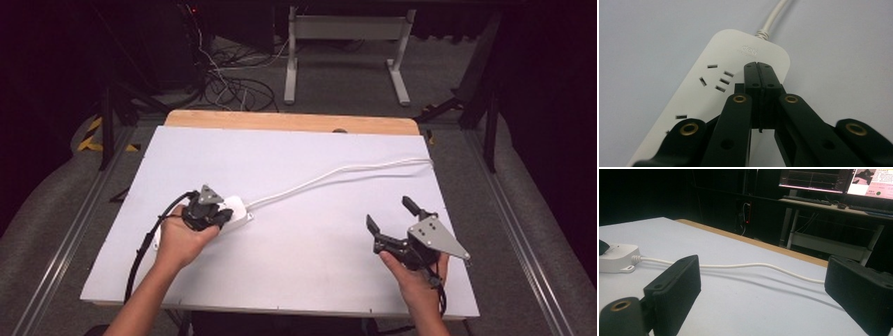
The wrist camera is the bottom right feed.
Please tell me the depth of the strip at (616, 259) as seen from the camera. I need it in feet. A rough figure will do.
1 ft
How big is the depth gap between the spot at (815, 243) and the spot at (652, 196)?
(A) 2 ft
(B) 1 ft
A
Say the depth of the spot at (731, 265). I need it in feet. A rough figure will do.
1 ft
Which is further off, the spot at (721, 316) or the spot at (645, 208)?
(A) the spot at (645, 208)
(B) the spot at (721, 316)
A
